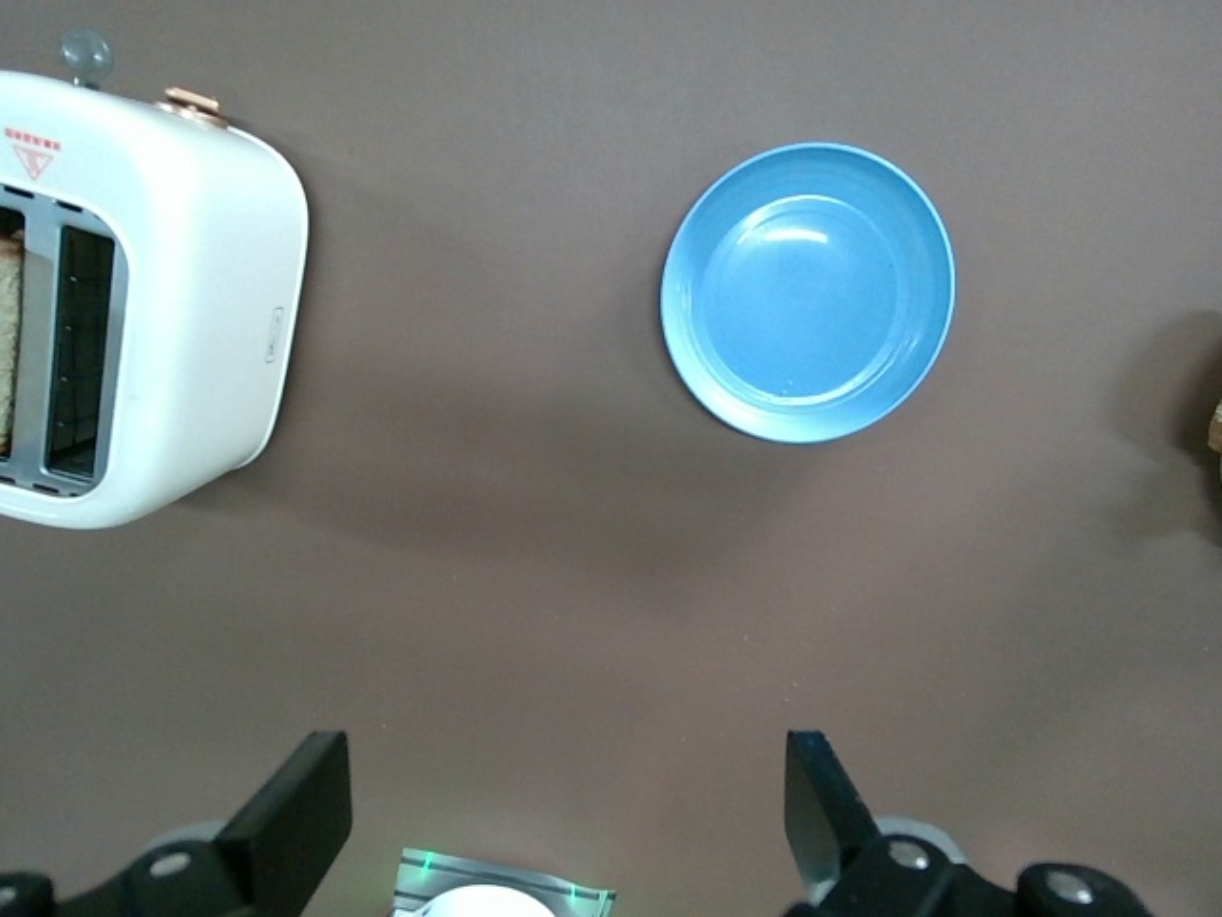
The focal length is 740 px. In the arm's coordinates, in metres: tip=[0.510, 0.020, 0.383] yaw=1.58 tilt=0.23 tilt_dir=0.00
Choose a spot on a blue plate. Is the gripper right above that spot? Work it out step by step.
Blue plate: at (808, 277)
Going straight down, the gripper lands at: (602, 385)
Gap right in the image ~ 0.145 m
Gap up in the image ~ 0.074 m
Image right, in the arm's axes = (cos(yaw), sin(yaw)) = (cos(1.58), sin(1.58)) = (-0.009, 1.000)
Image up, in the arm's axes = (-sin(yaw), cos(yaw)) = (-1.000, -0.009)
Move = gap right * image right + gap up * image up = 0.145 * (-0.009, 1.000) + 0.074 * (-1.000, -0.009) = (-0.075, 0.144) m
Target = tip + move = (0.510, 0.020) + (-0.075, 0.144) = (0.435, 0.164) m
Distance to move = sqrt((-0.075)**2 + 0.144**2) = 0.162 m
Lined up (within 0.02 m)? 0.162 >= 0.02, so no
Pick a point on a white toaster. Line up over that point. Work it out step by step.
White toaster: at (155, 220)
Going straight down, the gripper lands at: (602, 385)
Gap right in the image ~ -0.209 m
Gap up in the image ~ 0.119 m
Image right, in the arm's axes = (cos(yaw), sin(yaw)) = (cos(1.58), sin(1.58)) = (-0.009, 1.000)
Image up, in the arm's axes = (-sin(yaw), cos(yaw)) = (-1.000, -0.009)
Move = gap right * image right + gap up * image up = -0.209 * (-0.009, 1.000) + 0.119 * (-1.000, -0.009) = (-0.117, -0.210) m
Target = tip + move = (0.510, 0.020) + (-0.117, -0.210) = (0.393, -0.190) m
Distance to move = sqrt((-0.117)**2 + (-0.210)**2) = 0.240 m
Lined up before moving (within 0.02 m)? 0.240 >= 0.02, so no
